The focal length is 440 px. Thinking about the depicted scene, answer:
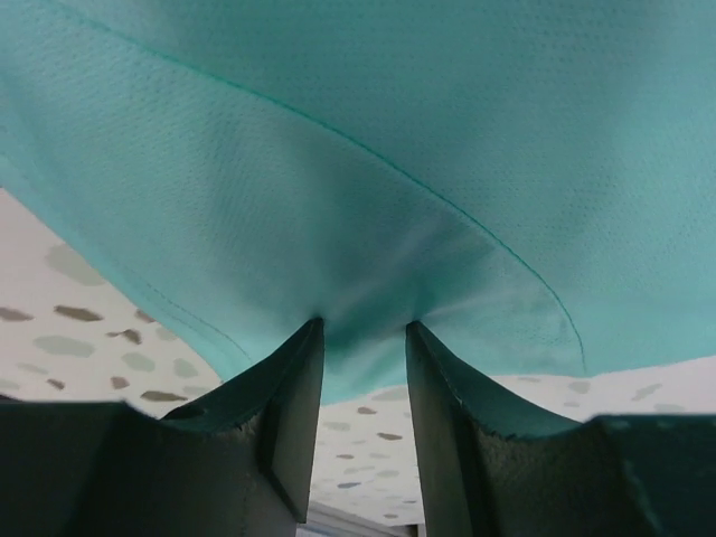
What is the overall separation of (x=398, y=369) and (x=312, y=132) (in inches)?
4.24

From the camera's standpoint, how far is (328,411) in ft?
0.689

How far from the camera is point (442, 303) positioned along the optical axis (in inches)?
5.49

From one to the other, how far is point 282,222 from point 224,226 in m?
0.016

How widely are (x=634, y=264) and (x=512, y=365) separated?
0.062m

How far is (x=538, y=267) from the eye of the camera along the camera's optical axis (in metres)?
0.129

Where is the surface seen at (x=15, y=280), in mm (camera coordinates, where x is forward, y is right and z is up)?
(132, -107, -1)

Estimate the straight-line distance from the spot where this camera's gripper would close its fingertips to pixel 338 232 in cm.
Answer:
4.4

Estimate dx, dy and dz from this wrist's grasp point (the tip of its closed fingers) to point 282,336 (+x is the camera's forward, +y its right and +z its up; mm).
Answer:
(10, -29, -4)

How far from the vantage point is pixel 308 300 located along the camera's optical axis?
0.142 m

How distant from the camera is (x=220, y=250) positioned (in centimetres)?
12.5

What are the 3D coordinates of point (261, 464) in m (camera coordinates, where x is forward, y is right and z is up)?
(0.062, -0.015, -0.027)

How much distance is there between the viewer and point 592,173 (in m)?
0.102

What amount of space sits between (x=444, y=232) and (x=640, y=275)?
0.064 meters

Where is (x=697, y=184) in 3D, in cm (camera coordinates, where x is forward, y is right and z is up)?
(10.4, 7.9, 2.2)

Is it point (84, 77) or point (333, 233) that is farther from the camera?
point (333, 233)

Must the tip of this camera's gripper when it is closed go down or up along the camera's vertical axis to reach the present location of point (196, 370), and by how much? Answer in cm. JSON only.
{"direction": "down", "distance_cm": 2.1}

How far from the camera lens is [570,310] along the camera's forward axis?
0.144m

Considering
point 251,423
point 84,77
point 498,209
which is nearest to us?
point 251,423

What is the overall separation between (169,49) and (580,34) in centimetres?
7.6

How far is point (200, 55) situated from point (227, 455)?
0.073m

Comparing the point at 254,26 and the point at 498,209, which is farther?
the point at 498,209

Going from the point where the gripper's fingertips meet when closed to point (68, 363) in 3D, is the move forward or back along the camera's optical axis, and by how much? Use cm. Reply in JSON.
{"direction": "forward", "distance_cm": 2.4}

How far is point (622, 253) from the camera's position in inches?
4.86

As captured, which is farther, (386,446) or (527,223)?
(386,446)

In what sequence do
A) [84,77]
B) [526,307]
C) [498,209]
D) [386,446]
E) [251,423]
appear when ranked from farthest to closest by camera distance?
[386,446], [526,307], [498,209], [84,77], [251,423]

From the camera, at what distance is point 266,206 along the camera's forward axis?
112mm
